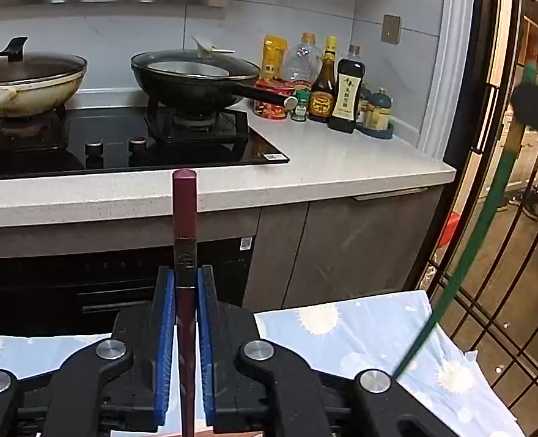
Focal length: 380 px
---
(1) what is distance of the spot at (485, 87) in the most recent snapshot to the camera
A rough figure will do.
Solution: Approximately 952 millimeters
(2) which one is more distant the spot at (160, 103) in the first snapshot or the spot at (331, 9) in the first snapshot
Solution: The spot at (331, 9) in the first snapshot
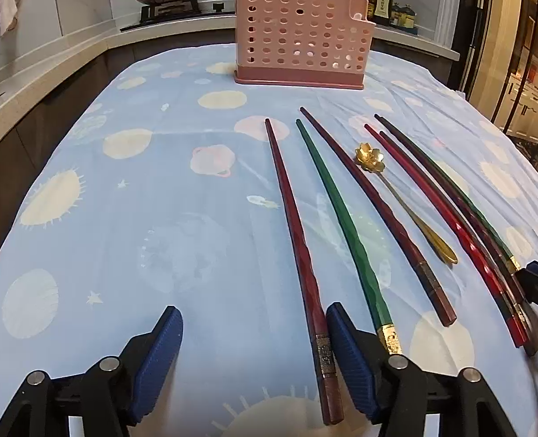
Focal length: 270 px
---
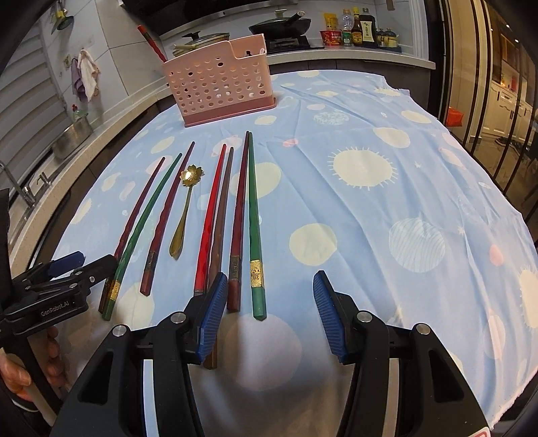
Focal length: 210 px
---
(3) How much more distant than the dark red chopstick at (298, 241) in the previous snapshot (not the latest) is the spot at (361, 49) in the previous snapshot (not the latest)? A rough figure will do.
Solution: Approximately 161 millimeters
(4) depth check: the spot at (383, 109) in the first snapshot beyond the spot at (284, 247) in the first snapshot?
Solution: Yes
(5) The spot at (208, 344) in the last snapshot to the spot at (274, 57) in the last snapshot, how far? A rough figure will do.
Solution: Approximately 891 millimeters
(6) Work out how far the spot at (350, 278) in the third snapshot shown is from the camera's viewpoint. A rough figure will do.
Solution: Approximately 121 millimeters
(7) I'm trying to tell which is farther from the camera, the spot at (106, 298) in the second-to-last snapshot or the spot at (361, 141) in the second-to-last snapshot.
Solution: The spot at (361, 141) in the second-to-last snapshot
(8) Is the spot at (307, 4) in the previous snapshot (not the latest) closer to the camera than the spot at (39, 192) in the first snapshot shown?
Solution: Yes
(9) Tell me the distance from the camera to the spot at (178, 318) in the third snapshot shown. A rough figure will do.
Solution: Approximately 74 millimeters
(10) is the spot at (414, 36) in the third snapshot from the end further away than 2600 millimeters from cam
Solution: No
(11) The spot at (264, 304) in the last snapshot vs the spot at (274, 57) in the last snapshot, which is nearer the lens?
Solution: The spot at (264, 304) in the last snapshot
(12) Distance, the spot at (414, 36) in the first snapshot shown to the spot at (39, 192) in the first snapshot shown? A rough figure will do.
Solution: Approximately 1137 millimeters
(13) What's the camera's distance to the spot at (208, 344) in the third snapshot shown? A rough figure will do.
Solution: Approximately 75 millimeters
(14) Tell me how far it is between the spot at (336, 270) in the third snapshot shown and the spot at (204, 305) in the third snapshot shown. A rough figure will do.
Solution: Approximately 82 millimeters
